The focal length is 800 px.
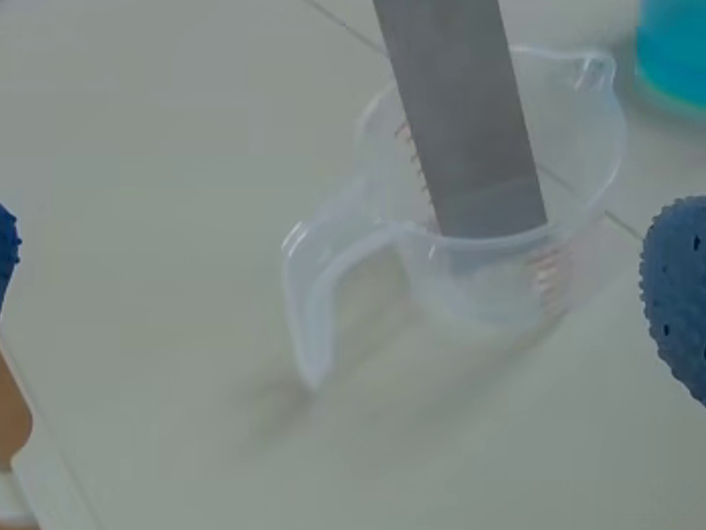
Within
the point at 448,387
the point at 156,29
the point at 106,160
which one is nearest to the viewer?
the point at 448,387

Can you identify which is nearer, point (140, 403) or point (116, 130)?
point (140, 403)

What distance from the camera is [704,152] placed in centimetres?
37.9

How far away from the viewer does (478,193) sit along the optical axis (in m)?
0.33

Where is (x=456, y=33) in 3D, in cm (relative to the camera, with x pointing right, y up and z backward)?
(3.8, 8.8, -30.1)

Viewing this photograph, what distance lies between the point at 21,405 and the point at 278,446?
12.7 centimetres

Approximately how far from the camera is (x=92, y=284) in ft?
1.28

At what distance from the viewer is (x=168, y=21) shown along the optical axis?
1.616 feet

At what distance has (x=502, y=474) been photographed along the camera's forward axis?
314mm

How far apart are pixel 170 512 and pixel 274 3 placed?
31.2cm

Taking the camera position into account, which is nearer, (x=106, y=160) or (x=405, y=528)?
(x=405, y=528)

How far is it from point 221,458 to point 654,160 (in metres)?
0.24

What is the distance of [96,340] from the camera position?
0.37m

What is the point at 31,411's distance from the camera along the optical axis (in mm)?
352

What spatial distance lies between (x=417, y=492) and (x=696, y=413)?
4.25 inches

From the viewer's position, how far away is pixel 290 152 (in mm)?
416

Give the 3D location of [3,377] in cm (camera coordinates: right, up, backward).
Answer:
(-16.8, -5.4, -37.0)

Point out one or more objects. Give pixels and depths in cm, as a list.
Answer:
- plate (452, 67): 30.7 cm
